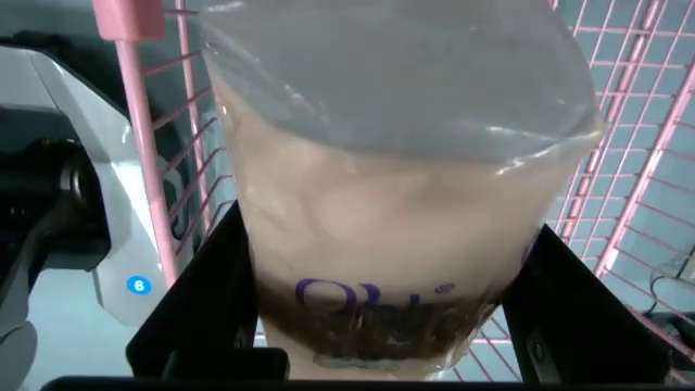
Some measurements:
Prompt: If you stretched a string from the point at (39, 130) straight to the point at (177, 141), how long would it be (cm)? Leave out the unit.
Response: 25

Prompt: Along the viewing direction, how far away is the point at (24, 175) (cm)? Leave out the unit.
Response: 62

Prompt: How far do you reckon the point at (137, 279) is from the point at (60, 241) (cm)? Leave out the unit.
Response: 20

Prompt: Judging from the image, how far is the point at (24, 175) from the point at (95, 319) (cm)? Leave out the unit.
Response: 52

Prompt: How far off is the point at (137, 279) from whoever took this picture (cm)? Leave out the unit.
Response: 72

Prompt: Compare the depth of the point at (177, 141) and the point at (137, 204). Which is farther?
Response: point at (177, 141)

